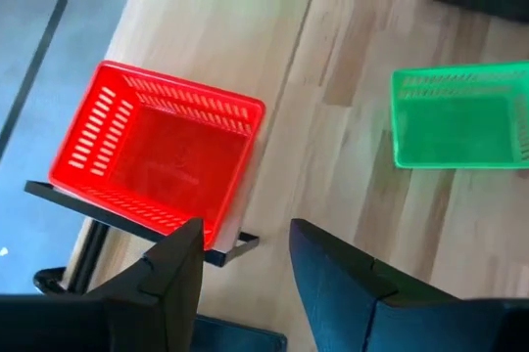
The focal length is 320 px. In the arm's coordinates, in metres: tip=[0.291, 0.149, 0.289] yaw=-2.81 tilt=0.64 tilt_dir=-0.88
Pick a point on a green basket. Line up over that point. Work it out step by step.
Green basket: pixel (461, 117)
Spot straight below the gripper: (294, 251)
Error right in the picture ≈ 0.207 m
Error up in the picture ≈ 0.156 m
Picture right, in the arm's axes = (cos(yaw), sin(yaw)) = (cos(-2.81), sin(-2.81)) = (-0.946, -0.326)
Picture up, in the arm's axes = (-sin(yaw), cos(yaw)) = (0.326, -0.946)
Move = error right × picture right + error up × picture up = 0.207 × (-0.946, -0.326) + 0.156 × (0.326, -0.946) = (-0.145, -0.215) m
Goal = tip + move = (0.291, 0.149) + (-0.145, -0.215) = (0.146, -0.066) m
Distance to move = √((-0.145)² + (-0.215)²) = 0.259 m
Lined up already (within 0.02 m)? 0.259 ≥ 0.02, so no
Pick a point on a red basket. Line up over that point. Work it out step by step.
Red basket: pixel (153, 157)
Spot straight below the gripper: (294, 251)
Error right in the picture ≈ -0.120 m
Error up in the picture ≈ 0.085 m
Picture right, in the arm's axes = (cos(yaw), sin(yaw)) = (cos(-2.81), sin(-2.81)) = (-0.946, -0.326)
Picture up, in the arm's axes = (-sin(yaw), cos(yaw)) = (0.326, -0.946)
Move = error right × picture right + error up × picture up = -0.120 × (-0.946, -0.326) + 0.085 × (0.326, -0.946) = (0.141, -0.041) m
Goal = tip + move = (0.291, 0.149) + (0.141, -0.041) = (0.432, 0.108) m
Distance to move = √(0.141² + (-0.041)²) = 0.147 m
Lined up already (within 0.02 m)? 0.147 ≥ 0.02, so no
